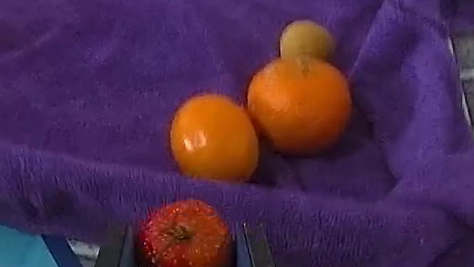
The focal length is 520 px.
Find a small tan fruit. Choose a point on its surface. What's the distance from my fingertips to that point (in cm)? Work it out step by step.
Where the fingertips would meet: pixel (188, 250), depth ~ 12.9 cm
Small tan fruit: pixel (307, 40), depth ~ 23.1 cm
Ahead = object depth - fingertip depth = 23.1 - 12.9 = 10.2 cm
Right of the fingertips ~ 5.5 cm
Down from the fingertips ~ -6.6 cm
Straight-line distance = sqrt(ahead**2 + right**2 + down**2) = sqrt(10.2**2 + 5.5**2 + (-6.6)**2) = 13.3 cm
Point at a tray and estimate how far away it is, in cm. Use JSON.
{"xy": [471, 224], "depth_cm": 13.5}
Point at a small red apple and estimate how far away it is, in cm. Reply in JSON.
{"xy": [183, 247], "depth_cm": 11.2}
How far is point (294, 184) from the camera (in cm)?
19.2
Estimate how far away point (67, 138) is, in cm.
22.1
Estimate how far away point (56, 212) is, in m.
0.179
